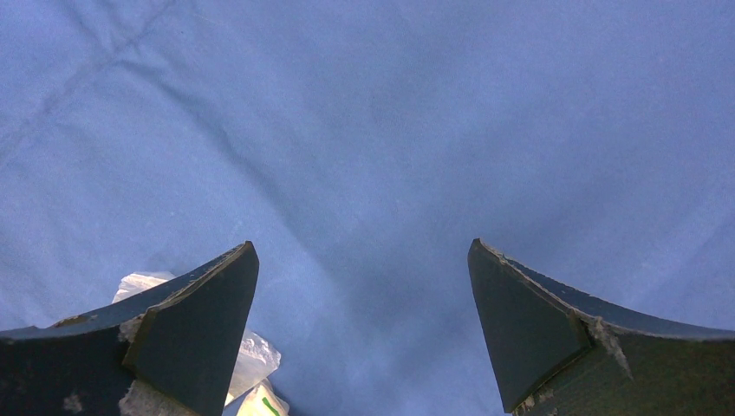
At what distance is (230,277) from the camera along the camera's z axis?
0.393 feet

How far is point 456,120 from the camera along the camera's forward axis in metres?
0.23

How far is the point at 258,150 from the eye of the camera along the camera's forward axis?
0.724 feet

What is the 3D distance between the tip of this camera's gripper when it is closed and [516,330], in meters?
0.07

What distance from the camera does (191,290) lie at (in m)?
0.09

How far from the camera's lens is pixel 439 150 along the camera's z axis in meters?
0.23

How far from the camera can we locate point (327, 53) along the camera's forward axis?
22.0 cm

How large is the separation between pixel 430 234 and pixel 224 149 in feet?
0.43

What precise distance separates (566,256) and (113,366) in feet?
0.78

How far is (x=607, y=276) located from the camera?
0.23m

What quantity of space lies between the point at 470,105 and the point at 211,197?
0.538ft

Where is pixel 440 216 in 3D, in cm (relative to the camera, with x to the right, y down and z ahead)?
(4.6, 0.4, 22.8)

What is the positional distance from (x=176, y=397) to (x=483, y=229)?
18.7 centimetres

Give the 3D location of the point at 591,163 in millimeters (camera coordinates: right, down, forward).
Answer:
(140, -28, 230)

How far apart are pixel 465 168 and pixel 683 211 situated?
14.3cm

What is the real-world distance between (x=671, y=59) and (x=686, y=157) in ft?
0.20

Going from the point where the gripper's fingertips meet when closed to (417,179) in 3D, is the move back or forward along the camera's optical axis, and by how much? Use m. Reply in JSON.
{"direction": "forward", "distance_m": 0.077}

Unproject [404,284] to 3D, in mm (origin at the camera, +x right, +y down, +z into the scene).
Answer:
(24, 46, 229)

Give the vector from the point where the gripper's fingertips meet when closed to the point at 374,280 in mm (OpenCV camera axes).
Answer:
(7, 26, 78)

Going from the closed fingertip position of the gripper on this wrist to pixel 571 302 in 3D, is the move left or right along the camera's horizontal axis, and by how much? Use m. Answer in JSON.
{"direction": "right", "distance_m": 0.049}

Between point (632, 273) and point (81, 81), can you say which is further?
point (632, 273)

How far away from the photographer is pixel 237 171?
22.0 cm

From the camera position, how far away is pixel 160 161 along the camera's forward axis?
0.714ft
